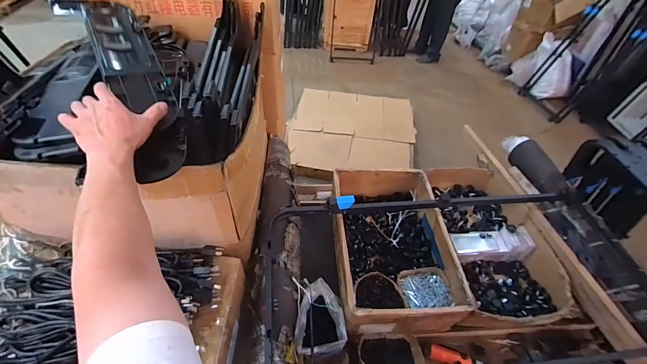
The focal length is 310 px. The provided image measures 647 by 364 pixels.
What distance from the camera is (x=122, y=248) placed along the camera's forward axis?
36.0 cm

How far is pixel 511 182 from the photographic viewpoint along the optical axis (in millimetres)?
1158

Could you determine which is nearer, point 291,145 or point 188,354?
point 188,354

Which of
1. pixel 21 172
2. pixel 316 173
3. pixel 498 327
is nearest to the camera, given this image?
pixel 21 172

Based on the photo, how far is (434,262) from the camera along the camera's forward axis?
103.8cm

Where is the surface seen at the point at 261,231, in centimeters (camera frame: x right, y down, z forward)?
(-19.1, 15.1, 95.1)

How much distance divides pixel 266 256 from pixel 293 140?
5.274 feet

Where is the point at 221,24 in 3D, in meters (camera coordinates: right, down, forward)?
(-0.260, -0.402, 0.789)

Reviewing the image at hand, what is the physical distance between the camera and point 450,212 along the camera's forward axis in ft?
3.966

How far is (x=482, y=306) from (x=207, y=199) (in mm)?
852

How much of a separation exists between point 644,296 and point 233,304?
105.2 centimetres

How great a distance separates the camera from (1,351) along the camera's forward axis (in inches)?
23.30

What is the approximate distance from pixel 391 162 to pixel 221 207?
182.8cm

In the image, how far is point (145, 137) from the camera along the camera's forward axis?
0.559 meters

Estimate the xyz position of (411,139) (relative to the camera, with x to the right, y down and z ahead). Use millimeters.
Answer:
(684, -328, 2417)

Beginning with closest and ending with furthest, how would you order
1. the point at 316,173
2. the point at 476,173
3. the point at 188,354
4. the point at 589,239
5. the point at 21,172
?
the point at 188,354
the point at 21,172
the point at 589,239
the point at 476,173
the point at 316,173

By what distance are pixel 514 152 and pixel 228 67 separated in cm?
121.7

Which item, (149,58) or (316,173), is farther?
(316,173)

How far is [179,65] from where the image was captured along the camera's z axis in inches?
31.64

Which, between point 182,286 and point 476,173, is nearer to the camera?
point 182,286

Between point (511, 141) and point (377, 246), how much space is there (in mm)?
779

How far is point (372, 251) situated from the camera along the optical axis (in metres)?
1.102

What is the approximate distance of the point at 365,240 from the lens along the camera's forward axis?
1.119 meters
